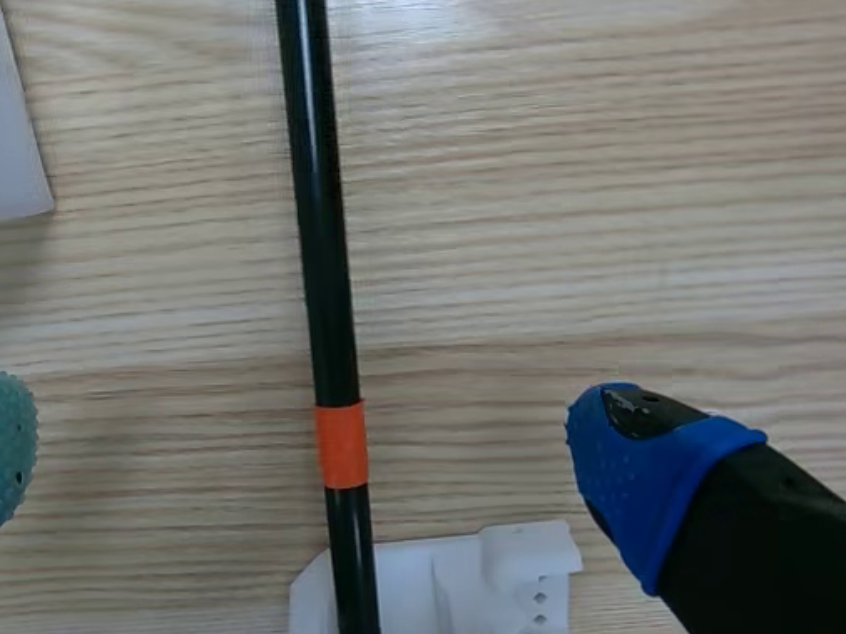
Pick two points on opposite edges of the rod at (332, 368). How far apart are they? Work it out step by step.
Actual size: about 1.1 cm
Opposite edges: (312, 370), (356, 366)
Size in pixels = sqrt((356 - 312)^2 + (370 - 366)^2) = 44 px
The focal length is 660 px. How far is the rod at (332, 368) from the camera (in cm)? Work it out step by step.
Depth = focal length * actual size / size in pixels = 660 * 1.1 / 44 = 16.5 cm
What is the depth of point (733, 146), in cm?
17.0
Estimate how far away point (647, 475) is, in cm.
9.0
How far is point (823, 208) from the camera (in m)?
0.18
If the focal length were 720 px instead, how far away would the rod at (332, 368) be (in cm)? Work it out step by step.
Depth = focal length * actual size / size in pixels = 720 * 1.1 / 44 = 18.0 cm
